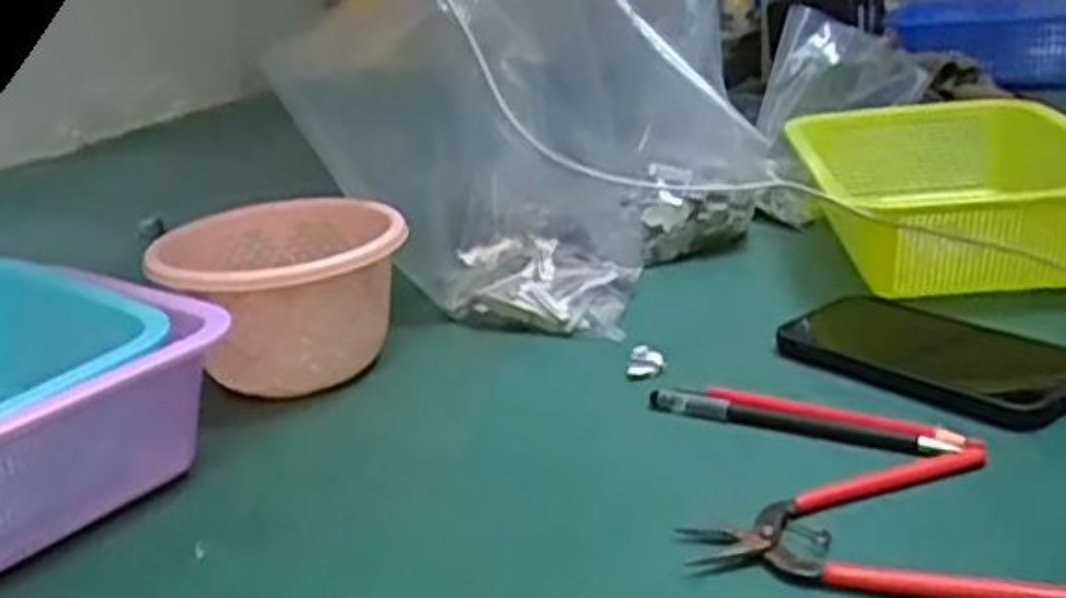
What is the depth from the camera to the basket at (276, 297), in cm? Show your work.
Edge pixels: (142, 269), (392, 269)
Real size across the line of sight ≈ 15.3 cm
Apparent size = 392 − 142 = 250 px
Focal length ≈ 1070 px
Depth = focal length × real size ÷ apparent size = 1070 × 15.3 ÷ 250 = 65.5 cm
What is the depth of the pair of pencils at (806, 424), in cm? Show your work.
Edge pixels: (650, 397), (961, 449)
Real size across the line of sight ≈ 15.7 cm
Apparent size = √((961 − 650)² + (449 − 397)²) = 315 px
Depth = focal length × real size ÷ apparent size = 1070 × 15.7 ÷ 315 = 53.3 cm
